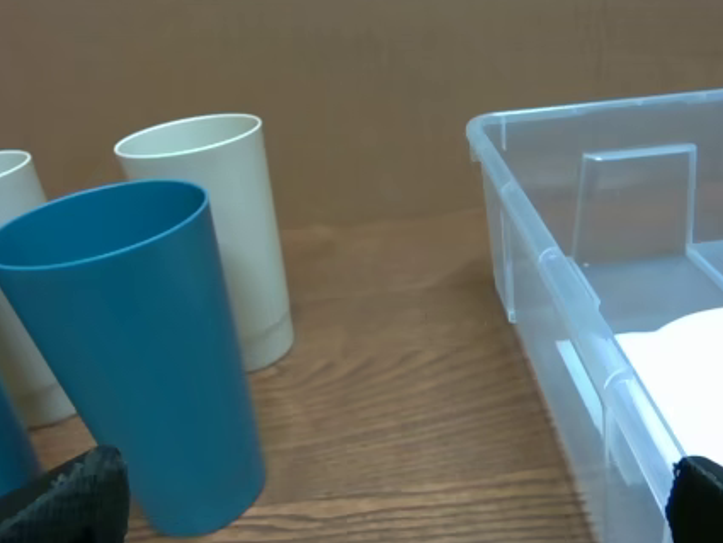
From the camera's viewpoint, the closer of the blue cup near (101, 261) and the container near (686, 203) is the blue cup.
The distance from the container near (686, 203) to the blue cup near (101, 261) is 43.1 centimetres.
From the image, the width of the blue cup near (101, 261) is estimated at 7.7 centimetres.
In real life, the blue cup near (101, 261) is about 17.9 centimetres long.
